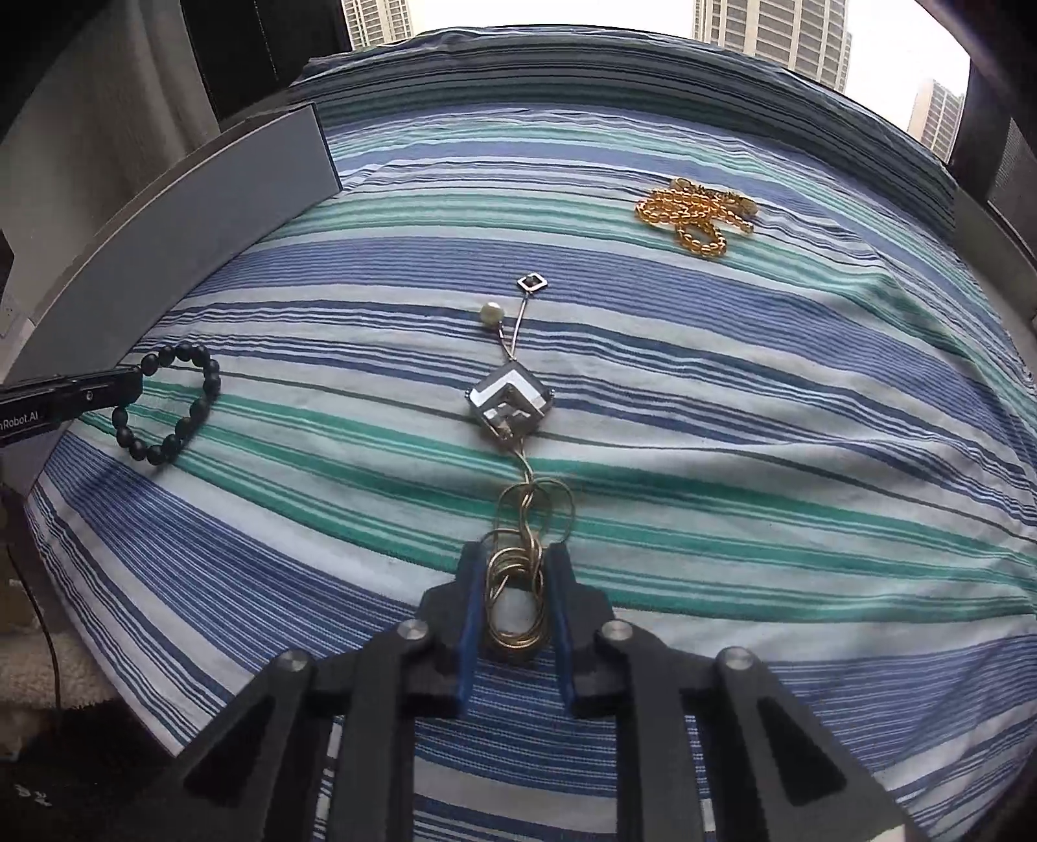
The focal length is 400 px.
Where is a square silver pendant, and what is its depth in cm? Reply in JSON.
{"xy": [509, 399], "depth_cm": 15.1}
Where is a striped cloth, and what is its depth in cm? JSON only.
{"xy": [790, 434], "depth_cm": 14.1}
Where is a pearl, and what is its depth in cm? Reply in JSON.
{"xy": [491, 314], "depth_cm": 18.0}
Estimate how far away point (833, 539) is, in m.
0.12
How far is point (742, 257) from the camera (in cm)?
20.1
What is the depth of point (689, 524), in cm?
12.9
